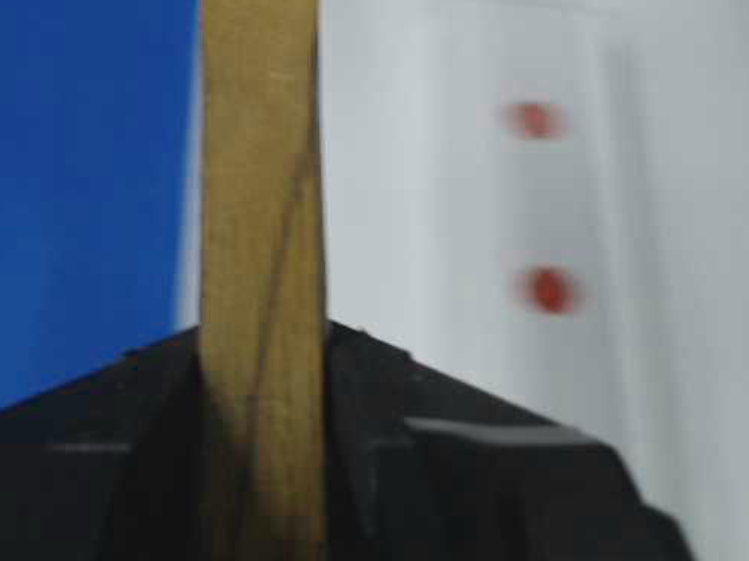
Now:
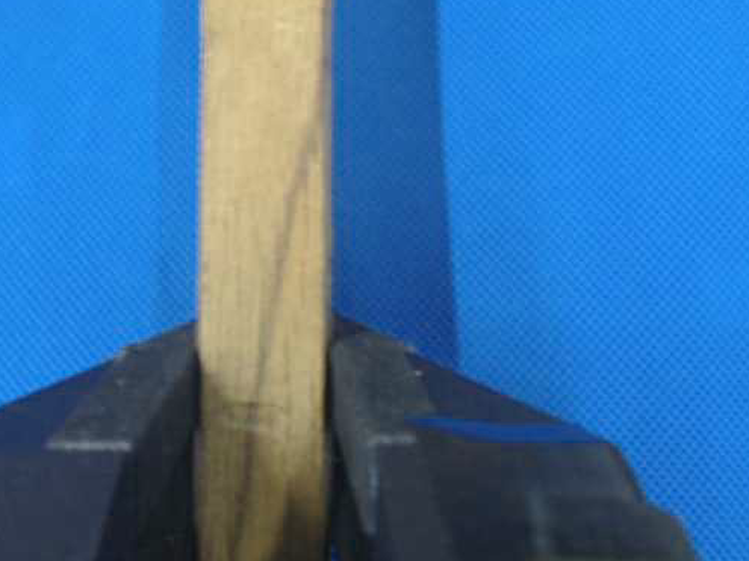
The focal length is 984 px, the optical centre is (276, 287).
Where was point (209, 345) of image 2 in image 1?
moved
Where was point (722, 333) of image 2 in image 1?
hidden
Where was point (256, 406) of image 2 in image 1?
moved
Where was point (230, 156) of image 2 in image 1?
moved
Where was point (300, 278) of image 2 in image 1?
moved
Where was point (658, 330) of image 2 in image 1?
hidden
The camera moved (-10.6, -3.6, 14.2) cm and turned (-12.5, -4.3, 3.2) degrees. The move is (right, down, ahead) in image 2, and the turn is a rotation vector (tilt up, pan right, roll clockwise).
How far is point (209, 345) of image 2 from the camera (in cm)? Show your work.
In image 1: it moved, so can't triangulate
Estimated depth ~ 11.9 cm
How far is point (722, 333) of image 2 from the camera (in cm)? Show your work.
In image 1: hidden, so can't triangulate
Estimated depth ~ 16.2 cm
